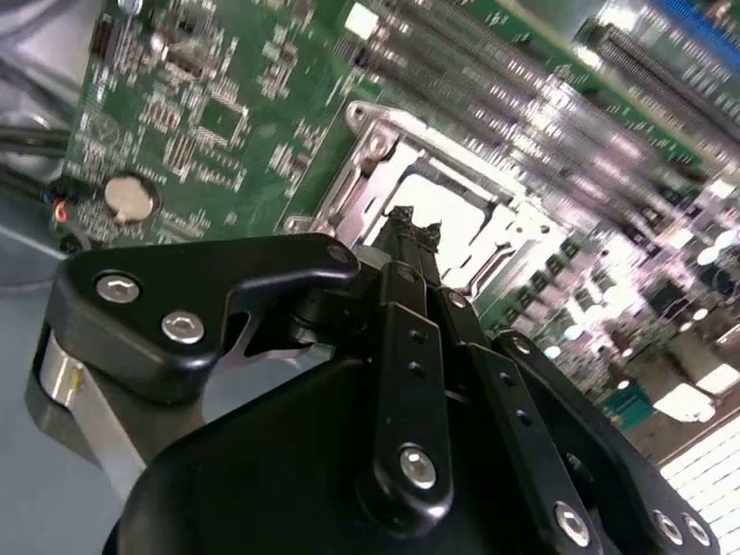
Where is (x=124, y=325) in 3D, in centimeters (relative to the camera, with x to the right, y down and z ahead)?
(-3.6, 0.7, 6.7)

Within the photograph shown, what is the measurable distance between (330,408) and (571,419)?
0.183ft

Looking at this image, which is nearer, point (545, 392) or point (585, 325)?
point (545, 392)

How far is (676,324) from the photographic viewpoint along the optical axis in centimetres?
21.3

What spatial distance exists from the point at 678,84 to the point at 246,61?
155 mm

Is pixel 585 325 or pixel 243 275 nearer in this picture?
pixel 243 275

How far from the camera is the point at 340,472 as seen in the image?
0.065 metres

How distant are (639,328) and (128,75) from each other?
254 millimetres

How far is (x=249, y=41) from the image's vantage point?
0.540ft

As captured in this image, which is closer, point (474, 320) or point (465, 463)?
point (465, 463)

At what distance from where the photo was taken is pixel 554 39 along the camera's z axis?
134mm

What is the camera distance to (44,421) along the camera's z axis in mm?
80

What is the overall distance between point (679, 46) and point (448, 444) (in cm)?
17.3

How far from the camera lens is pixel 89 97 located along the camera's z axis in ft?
0.578

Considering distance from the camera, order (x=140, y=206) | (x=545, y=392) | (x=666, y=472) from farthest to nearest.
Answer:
(x=666, y=472) → (x=140, y=206) → (x=545, y=392)

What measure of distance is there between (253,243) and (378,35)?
97 mm

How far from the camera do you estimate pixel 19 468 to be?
25.4 centimetres

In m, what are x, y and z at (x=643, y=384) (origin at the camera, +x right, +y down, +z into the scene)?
(0.136, 0.054, 0.225)

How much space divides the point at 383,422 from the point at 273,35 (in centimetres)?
14.9

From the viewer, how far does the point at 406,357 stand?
3.30 inches

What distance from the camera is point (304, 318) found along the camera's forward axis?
10.7 centimetres

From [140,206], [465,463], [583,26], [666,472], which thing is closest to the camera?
[465,463]

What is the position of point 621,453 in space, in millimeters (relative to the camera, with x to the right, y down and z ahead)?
(50, 35, 90)
